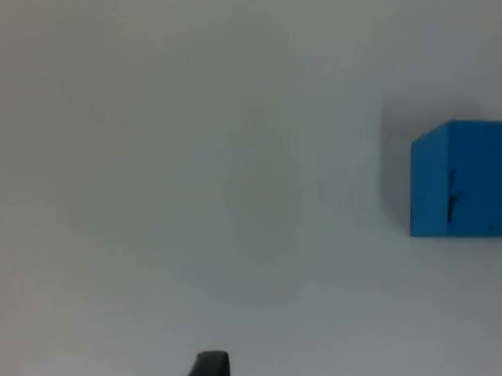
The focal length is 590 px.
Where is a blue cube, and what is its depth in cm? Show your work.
Location: (477, 171)
Edges: (478, 121), (478, 235)
Apparent size = 235 - 121 = 114 px
Physical size ≈ 5.0 cm
Distance = focal length * physical size / apparent size = 590 * 5.0 / 114 = 25.9 cm
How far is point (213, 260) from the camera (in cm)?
30.4
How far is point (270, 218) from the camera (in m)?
0.306
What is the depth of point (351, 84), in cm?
31.1
